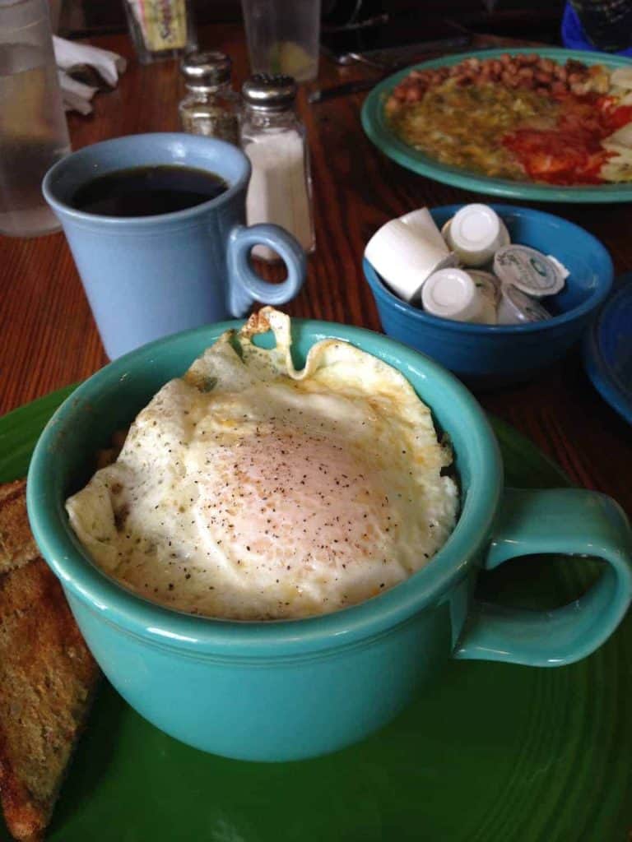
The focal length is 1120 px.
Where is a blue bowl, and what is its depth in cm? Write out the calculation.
Pixel: (508, 341)
Edge pixels: (411, 346), (611, 260)
Span in pixels = √((611 − 411)² + (346 − 260)²) = 218 px
Real span ≈ 9.0 cm
Depth = focal length × real span ÷ span in pixels = 1120 × 9.0 ÷ 218 = 46.2 cm
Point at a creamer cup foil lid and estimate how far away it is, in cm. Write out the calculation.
Pixel: (528, 270)
Edge pixels: (494, 256), (563, 284)
Span in pixels = √((563 − 494)² + (284 − 256)²) = 74 px
Real span ≈ 3.3 cm
Depth = focal length × real span ÷ span in pixels = 1120 × 3.3 ÷ 74 = 49.9 cm
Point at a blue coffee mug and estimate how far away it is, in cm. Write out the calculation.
Pixel: (169, 244)
Edge pixels: (42, 188), (295, 294)
Span in pixels = √((295 − 42)² + (294 − 188)²) = 274 px
Real span ≈ 10.9 cm
Depth = focal length × real span ÷ span in pixels = 1120 × 10.9 ÷ 274 = 44.6 cm
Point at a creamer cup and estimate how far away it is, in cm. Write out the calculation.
Pixel: (406, 257)
Edge pixels: (369, 240), (453, 266)
Span in pixels = √((453 − 369)² + (266 − 240)²) = 88 px
Real span ≈ 3.8 cm
Depth = focal length × real span ÷ span in pixels = 1120 × 3.8 ÷ 88 = 48.4 cm
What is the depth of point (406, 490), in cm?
36.0
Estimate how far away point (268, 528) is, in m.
0.349
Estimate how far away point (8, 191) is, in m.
0.600
